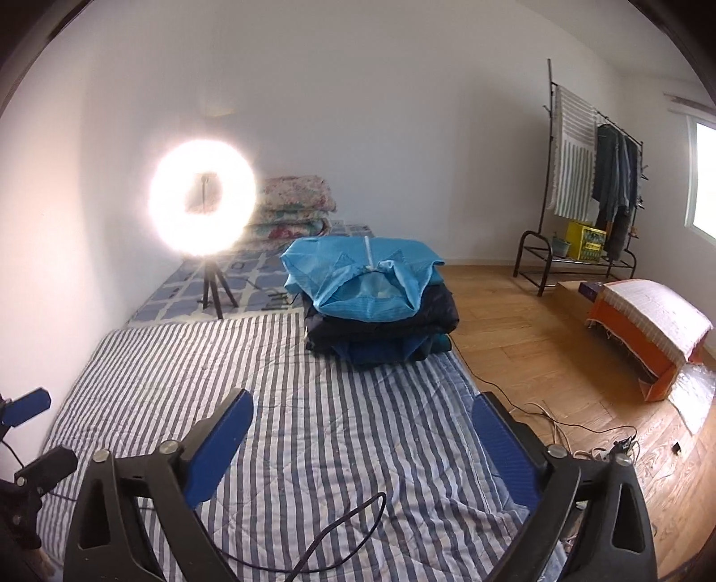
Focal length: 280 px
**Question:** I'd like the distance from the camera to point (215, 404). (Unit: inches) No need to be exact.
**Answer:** 17 inches

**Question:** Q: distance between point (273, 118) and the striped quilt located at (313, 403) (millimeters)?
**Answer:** 1588 millimeters

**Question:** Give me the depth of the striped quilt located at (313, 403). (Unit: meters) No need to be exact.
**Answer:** 0.45 meters

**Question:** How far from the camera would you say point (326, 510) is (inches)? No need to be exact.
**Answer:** 11 inches

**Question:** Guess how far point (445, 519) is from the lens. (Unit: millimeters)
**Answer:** 268 millimeters

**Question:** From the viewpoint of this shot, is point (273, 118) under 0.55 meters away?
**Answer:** No

